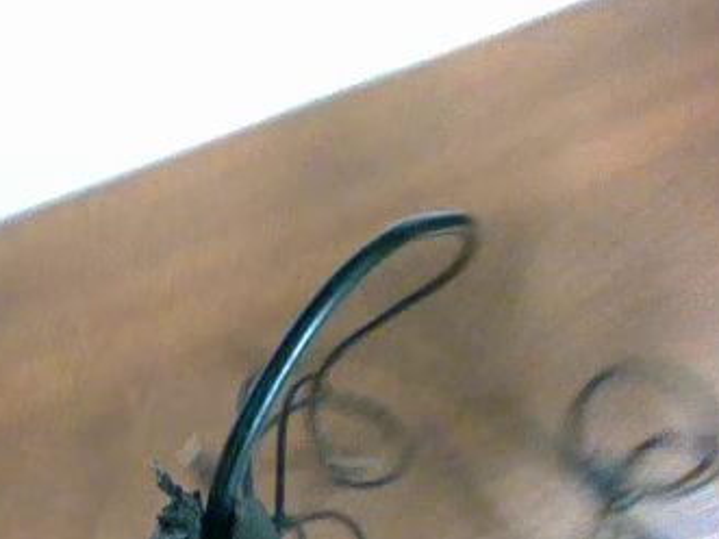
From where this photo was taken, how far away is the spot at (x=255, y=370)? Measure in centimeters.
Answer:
It's 47 centimeters away.
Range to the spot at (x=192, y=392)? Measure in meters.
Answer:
0.46 meters or so.
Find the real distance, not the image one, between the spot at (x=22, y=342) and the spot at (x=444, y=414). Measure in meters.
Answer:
~0.29 meters
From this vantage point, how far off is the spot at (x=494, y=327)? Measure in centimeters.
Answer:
Around 51 centimeters.
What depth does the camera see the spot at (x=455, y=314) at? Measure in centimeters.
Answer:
Its depth is about 51 centimeters.
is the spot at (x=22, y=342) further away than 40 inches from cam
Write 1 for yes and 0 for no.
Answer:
0
